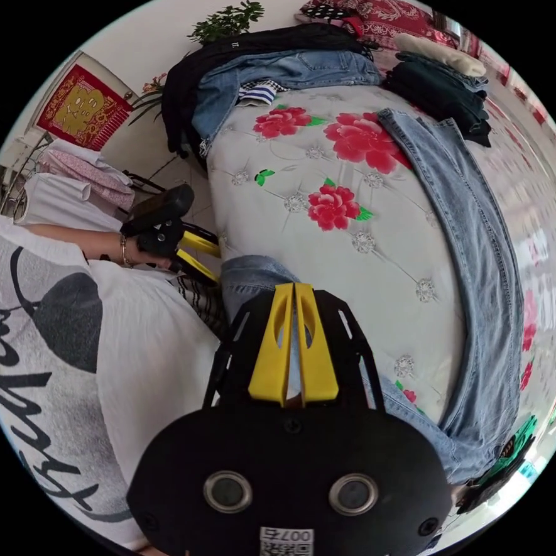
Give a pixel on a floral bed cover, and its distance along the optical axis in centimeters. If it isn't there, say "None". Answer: x=335, y=259, 26.0 centimetres
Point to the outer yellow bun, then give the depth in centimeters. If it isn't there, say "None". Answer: None
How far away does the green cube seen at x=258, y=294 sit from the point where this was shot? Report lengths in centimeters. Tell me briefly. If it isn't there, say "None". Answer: None
